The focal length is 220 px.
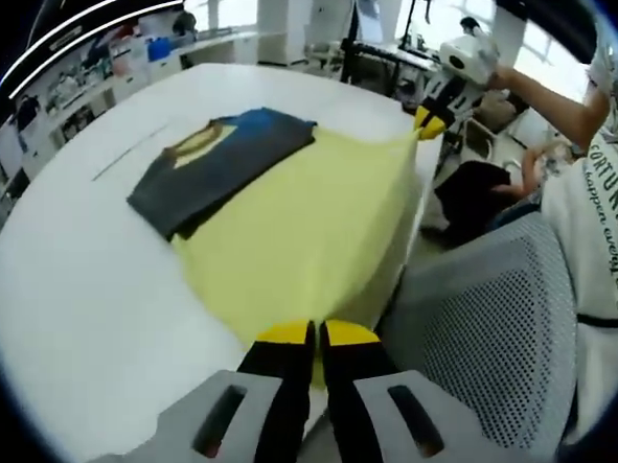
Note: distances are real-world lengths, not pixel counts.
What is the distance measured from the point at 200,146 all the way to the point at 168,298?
0.261 metres

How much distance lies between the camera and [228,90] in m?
0.530

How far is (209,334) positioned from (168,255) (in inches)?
4.23

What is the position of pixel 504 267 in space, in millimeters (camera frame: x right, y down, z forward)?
(153, 30, 122)

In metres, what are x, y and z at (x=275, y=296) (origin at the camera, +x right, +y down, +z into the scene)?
(-0.031, 0.060, 0.199)

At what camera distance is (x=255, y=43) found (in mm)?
2163

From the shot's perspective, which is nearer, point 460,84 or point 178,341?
point 178,341

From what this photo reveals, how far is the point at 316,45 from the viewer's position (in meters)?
2.423

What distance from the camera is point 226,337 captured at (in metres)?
0.182

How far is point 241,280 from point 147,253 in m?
0.135

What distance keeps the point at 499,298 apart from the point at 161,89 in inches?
42.27

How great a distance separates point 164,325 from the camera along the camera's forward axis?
17.8 centimetres

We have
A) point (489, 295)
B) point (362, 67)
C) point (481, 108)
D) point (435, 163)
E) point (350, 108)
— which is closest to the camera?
point (489, 295)

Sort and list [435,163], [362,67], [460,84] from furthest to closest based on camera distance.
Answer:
[362,67], [435,163], [460,84]

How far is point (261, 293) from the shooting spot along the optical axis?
20.2cm

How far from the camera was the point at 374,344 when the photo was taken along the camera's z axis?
83mm

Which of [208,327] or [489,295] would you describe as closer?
[489,295]

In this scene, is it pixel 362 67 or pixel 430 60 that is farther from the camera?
pixel 362 67

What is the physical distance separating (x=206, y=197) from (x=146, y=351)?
20.2 cm

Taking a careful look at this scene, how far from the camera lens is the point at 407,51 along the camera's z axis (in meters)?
1.117

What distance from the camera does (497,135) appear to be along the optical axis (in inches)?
40.43

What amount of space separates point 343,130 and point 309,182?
0.188 meters

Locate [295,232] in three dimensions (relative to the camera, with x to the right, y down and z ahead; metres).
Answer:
(-0.015, 0.001, 0.239)
